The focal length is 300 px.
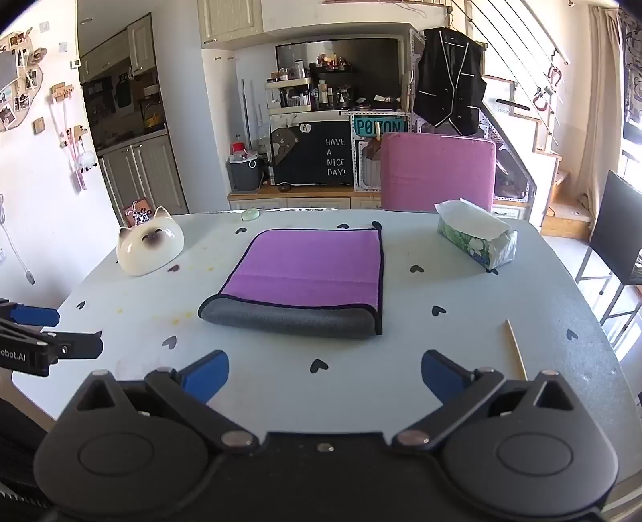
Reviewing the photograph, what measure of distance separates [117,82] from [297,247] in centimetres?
320.7

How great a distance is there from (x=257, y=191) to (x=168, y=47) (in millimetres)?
1431

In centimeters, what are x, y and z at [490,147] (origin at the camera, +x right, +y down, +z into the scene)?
(102.3, -82.3, 154.8)

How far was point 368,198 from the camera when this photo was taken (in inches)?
82.95

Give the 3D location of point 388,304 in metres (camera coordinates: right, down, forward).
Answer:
(0.100, 0.042, 0.483)

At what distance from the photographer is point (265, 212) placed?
79.3 cm

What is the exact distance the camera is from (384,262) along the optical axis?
0.577m

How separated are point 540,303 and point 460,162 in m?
1.475

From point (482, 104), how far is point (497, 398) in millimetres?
2072

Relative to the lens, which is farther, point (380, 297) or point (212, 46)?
point (212, 46)

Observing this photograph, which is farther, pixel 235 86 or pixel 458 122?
pixel 235 86

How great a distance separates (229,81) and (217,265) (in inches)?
84.61

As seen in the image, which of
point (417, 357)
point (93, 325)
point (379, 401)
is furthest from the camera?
point (93, 325)

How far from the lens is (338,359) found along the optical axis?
1.323 feet

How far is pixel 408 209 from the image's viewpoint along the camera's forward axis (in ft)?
5.947

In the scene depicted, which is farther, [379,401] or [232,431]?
[379,401]

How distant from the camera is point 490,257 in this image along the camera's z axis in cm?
51.4

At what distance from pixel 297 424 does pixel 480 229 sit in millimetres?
476

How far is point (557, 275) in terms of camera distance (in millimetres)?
496

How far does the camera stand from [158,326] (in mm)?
471

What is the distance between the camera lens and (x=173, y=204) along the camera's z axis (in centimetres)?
239.5

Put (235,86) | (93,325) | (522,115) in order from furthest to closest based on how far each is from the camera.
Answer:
(235,86), (522,115), (93,325)

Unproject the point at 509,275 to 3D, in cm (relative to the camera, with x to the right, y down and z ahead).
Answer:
(36.0, -0.6, 51.3)
